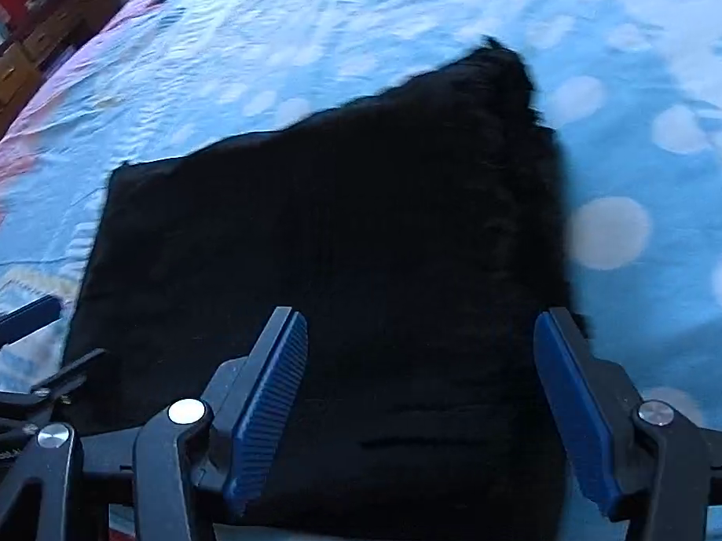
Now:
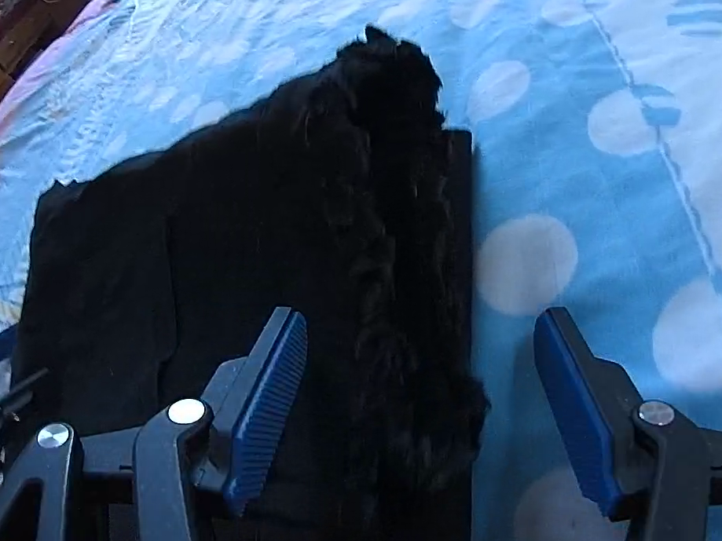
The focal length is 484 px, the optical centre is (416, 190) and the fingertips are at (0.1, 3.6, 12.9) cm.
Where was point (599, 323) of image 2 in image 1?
[670, 273]
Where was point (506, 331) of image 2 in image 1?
[599, 282]
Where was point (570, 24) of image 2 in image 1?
[634, 51]
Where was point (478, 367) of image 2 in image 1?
[580, 310]
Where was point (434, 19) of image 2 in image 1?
[512, 39]
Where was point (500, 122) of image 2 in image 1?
[584, 124]
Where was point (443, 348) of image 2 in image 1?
[552, 296]
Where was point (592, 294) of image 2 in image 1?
[663, 253]
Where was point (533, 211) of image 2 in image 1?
[613, 193]
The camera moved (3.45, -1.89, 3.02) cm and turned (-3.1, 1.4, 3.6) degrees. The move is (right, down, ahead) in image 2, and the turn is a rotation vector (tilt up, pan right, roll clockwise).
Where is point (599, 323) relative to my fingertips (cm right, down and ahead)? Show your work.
In image 1: (670, 273)
Lens distortion: large, but it has little effect on this depth
Corrected for the turn = (670, 273) rotated by (3.1, -1.4, -3.6) degrees = (657, 230)
Disparity in y = 230 − 323 = -93 px
Pixels from centre = 230 − 190 = 40 px
Depth = (focal length × move down − pixels from centre × move ahead) ÷ disparity = (484 × (-1.89) − 40 × 3.02) ÷ (-93) = (-914.76 − 120.8) ÷ (-93) = -1035.56 ÷ (-93) = 11.1 cm
Right of the camera ≈ 4.6 cm
Down from the camera ≈ 3.4 cm
Offset = (right, down, depth) − fingertips = (4.6, 3.4, 11.1) − (0.1, 3.6, 12.9) = (4.5, -0.2, -1.8) cm
Would closing now pinch that exact spot? maybe
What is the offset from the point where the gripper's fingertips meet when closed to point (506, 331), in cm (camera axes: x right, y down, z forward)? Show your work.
In image 1: (599, 282)
Lens distortion: small
Corrected for the turn = (599, 282) rotated by (3.1, -1.4, -3.6) degrees = (589, 243)
Disparity in y = 243 − 331 = -88 px
Pixels from centre = 243 − 190 = 53 px
Depth = (focal length × move down − pixels from centre × move ahead) ÷ disparity = (484 × (-1.89) − 53 × 3.02) ÷ (-88) = (-914.76 − 160.06) ÷ (-88) = -1074.82 ÷ (-88) = 12.2 cm
Right of the camera ≈ 2.4 cm
Down from the camera ≈ 3.8 cm
Offset = (right, down, depth) − fingertips = (2.4, 3.8, 12.2) − (0.1, 3.6, 12.9) = (2.3, 0.2, -0.7) cm
Would closing now pinch that exact spot? maybe
